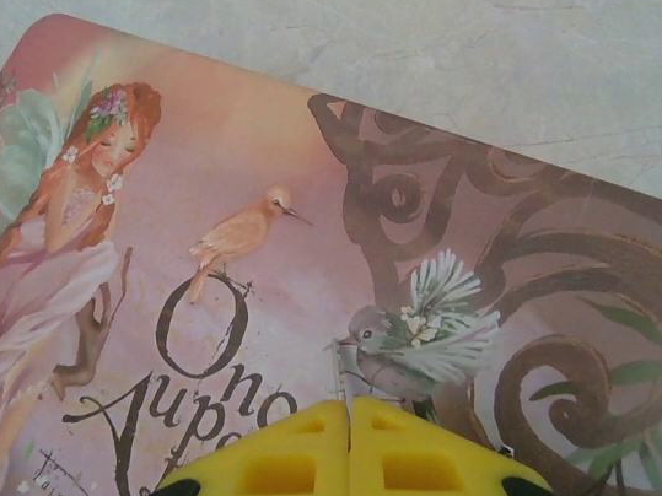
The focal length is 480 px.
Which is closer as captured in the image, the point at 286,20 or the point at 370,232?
the point at 370,232

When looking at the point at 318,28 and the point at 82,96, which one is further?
the point at 318,28

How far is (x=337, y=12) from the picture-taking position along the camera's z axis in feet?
0.806

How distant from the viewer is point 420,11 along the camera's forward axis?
228 mm

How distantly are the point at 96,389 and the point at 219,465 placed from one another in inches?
3.27

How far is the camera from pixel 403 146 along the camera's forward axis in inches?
5.08

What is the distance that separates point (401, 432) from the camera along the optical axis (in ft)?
0.252

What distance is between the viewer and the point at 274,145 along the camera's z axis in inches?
5.50

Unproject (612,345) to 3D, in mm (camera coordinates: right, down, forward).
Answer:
(60, 21, 101)

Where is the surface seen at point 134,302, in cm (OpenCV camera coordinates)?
(-5.6, 1.6, 13.9)

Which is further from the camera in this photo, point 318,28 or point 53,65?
point 318,28

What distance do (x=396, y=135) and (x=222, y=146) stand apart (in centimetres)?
5.2

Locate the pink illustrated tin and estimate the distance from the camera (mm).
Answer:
(236, 182), 140 mm

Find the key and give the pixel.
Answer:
[337, 366]

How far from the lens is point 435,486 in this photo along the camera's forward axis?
7.3cm

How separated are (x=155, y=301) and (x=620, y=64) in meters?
0.196

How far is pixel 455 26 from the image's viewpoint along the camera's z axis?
0.220 metres

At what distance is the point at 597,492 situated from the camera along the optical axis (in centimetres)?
9.3

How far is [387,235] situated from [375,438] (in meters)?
0.058
